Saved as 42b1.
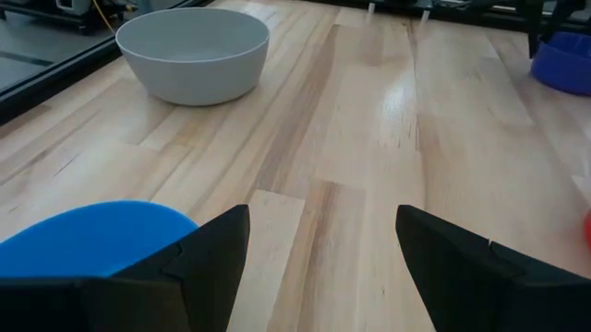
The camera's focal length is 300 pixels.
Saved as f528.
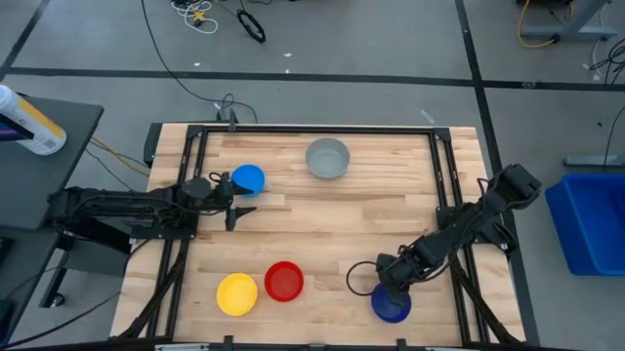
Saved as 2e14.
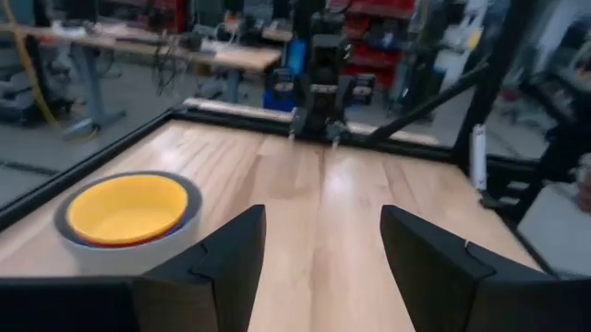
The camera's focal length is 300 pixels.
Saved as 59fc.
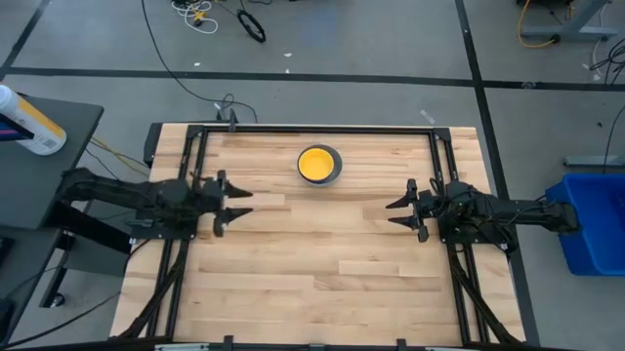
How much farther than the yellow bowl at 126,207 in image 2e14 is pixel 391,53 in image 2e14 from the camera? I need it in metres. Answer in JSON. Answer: {"estimate_m": 3.03}
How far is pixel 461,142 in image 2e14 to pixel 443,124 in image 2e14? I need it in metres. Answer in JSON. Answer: {"estimate_m": 2.77}
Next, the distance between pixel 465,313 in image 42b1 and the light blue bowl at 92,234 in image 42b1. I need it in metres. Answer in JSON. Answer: {"estimate_m": 0.18}
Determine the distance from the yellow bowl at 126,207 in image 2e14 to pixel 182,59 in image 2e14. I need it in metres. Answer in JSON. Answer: {"estimate_m": 1.83}
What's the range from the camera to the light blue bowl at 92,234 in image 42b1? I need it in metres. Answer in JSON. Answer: {"estimate_m": 0.16}
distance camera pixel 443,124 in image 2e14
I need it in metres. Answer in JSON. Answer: {"estimate_m": 3.19}
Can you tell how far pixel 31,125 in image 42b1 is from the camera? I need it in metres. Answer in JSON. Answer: {"estimate_m": 0.28}
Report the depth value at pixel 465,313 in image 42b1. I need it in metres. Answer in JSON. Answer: {"estimate_m": 0.07}
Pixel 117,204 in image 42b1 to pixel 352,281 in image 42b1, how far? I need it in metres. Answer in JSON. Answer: {"estimate_m": 0.14}
